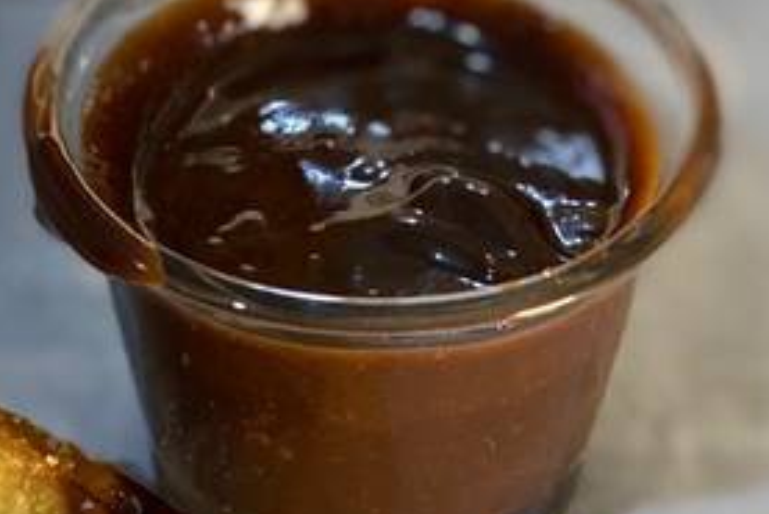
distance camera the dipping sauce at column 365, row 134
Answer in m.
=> 0.310m
